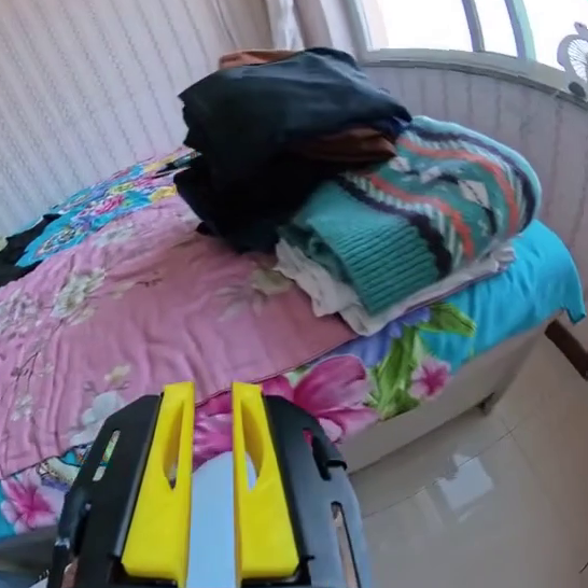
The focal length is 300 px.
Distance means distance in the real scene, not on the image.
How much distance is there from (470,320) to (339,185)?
0.279 metres

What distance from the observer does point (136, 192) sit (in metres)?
1.204

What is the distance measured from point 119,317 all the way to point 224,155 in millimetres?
328

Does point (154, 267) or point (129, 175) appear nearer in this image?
point (154, 267)

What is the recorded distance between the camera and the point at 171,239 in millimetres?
702

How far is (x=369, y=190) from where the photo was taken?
0.466 m

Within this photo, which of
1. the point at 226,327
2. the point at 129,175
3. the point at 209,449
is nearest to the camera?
the point at 209,449

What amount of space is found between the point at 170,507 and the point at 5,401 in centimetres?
57.7

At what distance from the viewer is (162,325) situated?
44.9 cm

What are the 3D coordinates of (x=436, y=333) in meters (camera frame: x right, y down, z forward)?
(0.204, 0.044, 0.423)

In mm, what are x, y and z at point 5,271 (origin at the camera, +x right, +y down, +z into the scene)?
(-1134, -184, 891)

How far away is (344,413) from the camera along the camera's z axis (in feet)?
1.274

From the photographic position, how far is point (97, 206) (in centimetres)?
121.0

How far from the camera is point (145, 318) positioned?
47.0 centimetres

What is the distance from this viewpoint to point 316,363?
1.271 feet

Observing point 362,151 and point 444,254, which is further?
point 362,151

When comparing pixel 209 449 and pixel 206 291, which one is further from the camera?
pixel 206 291

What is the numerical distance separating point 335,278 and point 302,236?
123mm

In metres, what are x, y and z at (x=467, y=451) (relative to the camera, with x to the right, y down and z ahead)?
(0.575, 0.429, 0.814)

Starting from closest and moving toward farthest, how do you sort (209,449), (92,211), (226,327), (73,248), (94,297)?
1. (209,449)
2. (226,327)
3. (94,297)
4. (73,248)
5. (92,211)

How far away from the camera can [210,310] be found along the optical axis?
0.458 metres

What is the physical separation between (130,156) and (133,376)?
1.941 metres

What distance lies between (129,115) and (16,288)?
58.56 inches
